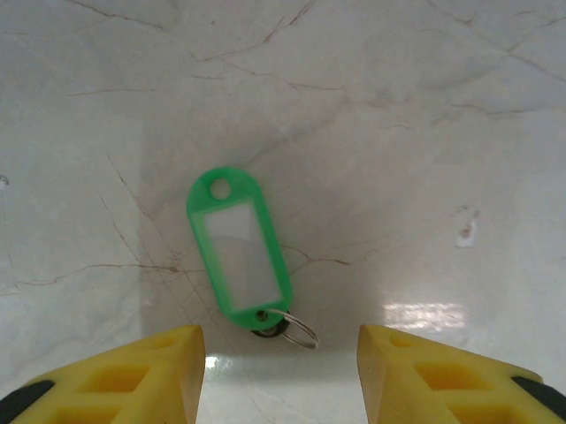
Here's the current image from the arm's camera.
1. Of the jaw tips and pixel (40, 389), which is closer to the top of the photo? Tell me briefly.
The jaw tips are nearer the top of the photo than pixel (40, 389).
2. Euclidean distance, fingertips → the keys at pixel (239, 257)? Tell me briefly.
roughly 2.7 cm
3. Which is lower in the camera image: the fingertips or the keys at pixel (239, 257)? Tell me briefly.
The fingertips are lower in the camera image.
